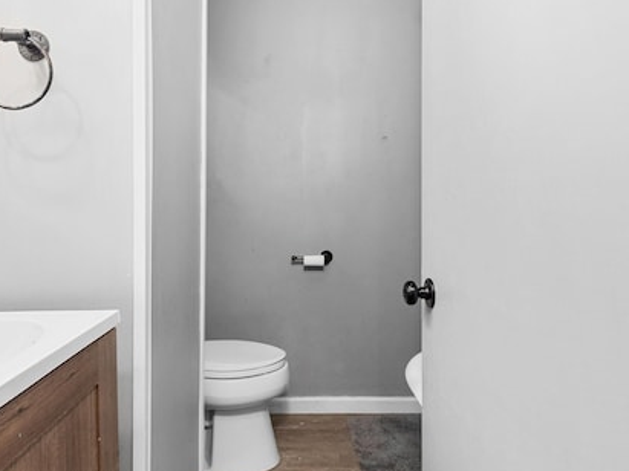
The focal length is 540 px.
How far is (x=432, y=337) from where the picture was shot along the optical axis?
3.77 feet

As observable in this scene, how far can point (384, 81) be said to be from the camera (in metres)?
2.75

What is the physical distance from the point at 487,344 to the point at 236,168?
208 centimetres

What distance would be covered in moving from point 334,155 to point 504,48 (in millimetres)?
2009

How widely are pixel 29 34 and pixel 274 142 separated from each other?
65.3 inches

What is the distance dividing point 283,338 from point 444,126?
196 cm

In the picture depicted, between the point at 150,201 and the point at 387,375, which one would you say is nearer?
the point at 150,201

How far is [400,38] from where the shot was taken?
8.98 ft

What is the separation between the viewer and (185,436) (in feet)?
5.42

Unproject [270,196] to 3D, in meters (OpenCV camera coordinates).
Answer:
(-0.23, -0.20, 2.76)

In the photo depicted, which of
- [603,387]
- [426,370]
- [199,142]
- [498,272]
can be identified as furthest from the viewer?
[199,142]

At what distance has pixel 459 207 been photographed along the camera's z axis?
0.96 m

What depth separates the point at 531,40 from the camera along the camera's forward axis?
27.0 inches

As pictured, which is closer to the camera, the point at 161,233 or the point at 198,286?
the point at 161,233

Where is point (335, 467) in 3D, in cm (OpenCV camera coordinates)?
(9, 96, 226)

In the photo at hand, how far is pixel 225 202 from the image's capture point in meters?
2.75

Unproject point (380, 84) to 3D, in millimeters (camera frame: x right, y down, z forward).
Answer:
(341, -785, 2748)

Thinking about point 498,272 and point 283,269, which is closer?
point 498,272

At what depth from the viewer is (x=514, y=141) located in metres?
0.74

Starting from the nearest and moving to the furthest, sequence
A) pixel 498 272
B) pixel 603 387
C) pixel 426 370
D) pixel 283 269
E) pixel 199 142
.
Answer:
pixel 603 387 → pixel 498 272 → pixel 426 370 → pixel 199 142 → pixel 283 269

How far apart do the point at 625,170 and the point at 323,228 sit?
229 cm

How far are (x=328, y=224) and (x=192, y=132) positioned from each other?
1218mm

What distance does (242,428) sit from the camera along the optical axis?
7.30 feet
